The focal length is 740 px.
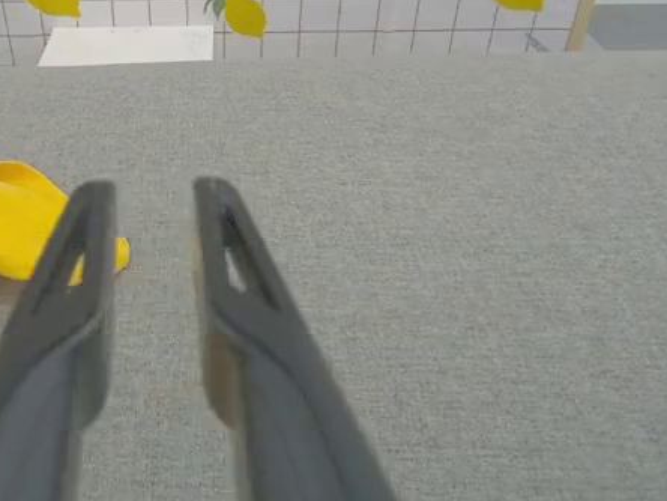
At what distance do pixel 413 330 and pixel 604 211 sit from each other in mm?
113

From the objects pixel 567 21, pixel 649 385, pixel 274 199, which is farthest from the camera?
pixel 567 21

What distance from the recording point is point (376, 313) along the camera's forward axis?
0.291 m

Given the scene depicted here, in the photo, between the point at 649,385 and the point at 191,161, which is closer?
the point at 649,385

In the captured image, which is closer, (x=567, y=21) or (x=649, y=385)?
(x=649, y=385)

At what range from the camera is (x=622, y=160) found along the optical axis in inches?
14.92

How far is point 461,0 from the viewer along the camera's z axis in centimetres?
94.8

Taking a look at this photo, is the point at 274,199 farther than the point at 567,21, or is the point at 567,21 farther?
the point at 567,21

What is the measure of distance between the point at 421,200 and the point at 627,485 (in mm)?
133

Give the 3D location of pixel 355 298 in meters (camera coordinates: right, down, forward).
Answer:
(0.007, 0.017, 0.295)

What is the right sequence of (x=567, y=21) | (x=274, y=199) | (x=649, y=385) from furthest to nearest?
1. (x=567, y=21)
2. (x=274, y=199)
3. (x=649, y=385)

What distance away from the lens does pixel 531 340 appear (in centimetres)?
29.0

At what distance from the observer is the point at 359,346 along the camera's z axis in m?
0.279

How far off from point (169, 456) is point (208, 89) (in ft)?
0.769

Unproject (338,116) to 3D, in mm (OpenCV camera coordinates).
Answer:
(3, -70, 395)

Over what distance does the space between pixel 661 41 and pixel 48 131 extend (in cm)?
111.1

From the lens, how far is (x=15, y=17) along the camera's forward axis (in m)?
0.867

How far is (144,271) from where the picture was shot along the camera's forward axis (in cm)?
29.2

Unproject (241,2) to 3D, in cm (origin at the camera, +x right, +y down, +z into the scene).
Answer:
(-11.0, -31.3, 90.4)

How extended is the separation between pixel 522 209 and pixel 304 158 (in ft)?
0.313

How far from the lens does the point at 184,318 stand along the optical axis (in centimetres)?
27.8

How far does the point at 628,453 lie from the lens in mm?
263

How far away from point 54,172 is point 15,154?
3.0cm
